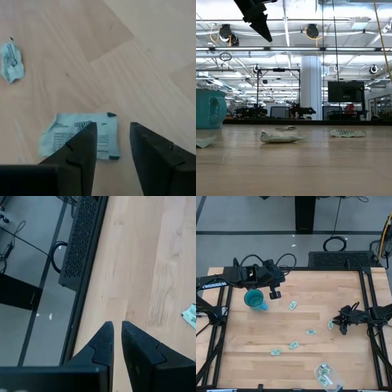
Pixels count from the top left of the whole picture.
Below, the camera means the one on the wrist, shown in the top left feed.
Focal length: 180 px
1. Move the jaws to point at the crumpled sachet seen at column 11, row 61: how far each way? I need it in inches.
Move the gripper 4.0 inches to the left and 1.1 inches up.
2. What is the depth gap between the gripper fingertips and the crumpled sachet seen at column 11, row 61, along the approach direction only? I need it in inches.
Still 3.8 inches.
